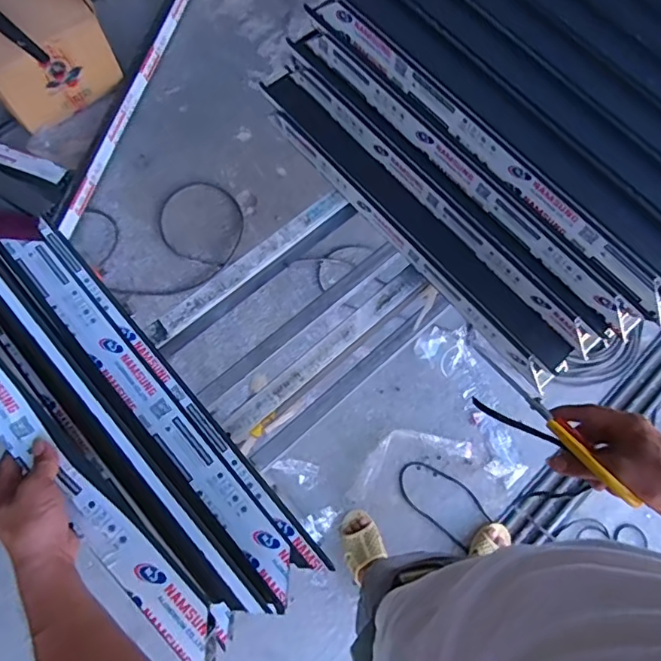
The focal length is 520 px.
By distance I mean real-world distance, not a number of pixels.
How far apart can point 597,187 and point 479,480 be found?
0.970 m

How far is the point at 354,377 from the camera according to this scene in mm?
1454

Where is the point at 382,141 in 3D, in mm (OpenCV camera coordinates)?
(71, -262, 723)

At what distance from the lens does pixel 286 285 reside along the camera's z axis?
1555 mm

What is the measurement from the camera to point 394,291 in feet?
2.433

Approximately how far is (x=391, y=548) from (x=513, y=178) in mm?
1022

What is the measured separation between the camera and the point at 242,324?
1.525 metres

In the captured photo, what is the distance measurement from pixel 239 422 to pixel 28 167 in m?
1.346

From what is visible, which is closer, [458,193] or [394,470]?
[458,193]

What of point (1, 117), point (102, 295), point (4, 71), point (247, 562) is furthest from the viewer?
point (1, 117)

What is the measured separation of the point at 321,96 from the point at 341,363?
82.1 cm

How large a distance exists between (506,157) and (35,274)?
0.597 m

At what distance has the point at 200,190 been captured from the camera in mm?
1655

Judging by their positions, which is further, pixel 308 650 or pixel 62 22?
pixel 62 22

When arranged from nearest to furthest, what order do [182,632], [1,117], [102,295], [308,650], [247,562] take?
[182,632] < [247,562] < [102,295] < [308,650] < [1,117]

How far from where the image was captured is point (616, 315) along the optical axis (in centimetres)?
61.5

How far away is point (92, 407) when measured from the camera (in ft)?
1.835

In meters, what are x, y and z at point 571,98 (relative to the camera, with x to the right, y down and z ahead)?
(0.287, -0.276, 0.622)

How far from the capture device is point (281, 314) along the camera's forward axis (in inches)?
60.56

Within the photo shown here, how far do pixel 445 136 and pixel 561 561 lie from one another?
49.3 centimetres

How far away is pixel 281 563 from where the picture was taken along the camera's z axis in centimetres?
57.4

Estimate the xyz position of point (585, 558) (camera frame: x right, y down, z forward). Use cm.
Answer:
(18.4, 16.5, 37.8)

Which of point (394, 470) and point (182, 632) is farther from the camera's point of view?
point (394, 470)
